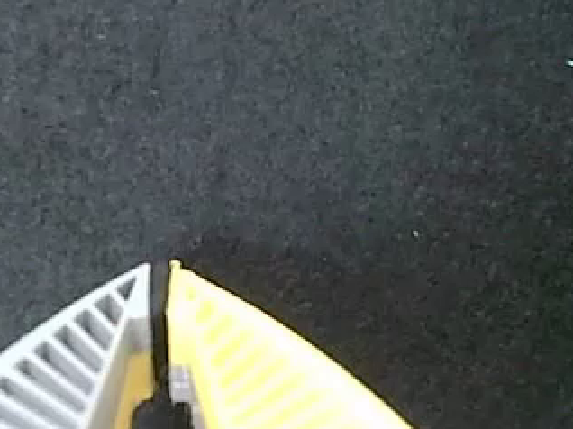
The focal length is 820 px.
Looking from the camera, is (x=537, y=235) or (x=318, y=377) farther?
(x=537, y=235)

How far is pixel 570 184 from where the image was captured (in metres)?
0.147

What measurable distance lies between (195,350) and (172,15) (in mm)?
59

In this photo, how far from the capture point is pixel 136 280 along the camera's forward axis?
12.0 centimetres

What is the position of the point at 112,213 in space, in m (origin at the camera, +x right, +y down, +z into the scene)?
(-0.028, 0.000, 0.131)

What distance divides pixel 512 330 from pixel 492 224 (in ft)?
0.060

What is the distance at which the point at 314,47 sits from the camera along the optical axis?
14.0 cm

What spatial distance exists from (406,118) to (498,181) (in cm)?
1.9

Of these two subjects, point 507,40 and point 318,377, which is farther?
point 507,40

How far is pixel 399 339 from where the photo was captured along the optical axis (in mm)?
142

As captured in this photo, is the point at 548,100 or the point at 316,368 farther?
the point at 548,100

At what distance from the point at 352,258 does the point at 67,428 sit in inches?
2.48

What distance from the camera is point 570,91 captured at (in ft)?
0.482

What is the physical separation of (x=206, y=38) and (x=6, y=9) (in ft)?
0.109

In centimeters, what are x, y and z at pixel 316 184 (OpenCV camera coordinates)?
(0.5, -0.5, 14.0)

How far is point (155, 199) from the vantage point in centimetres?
13.4

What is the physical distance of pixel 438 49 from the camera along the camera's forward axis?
14.3 cm

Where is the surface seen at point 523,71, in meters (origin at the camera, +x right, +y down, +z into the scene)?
(0.041, -0.025, 0.146)

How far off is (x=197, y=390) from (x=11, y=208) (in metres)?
0.046

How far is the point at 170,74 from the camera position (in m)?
0.136

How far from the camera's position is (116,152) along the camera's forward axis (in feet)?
0.433
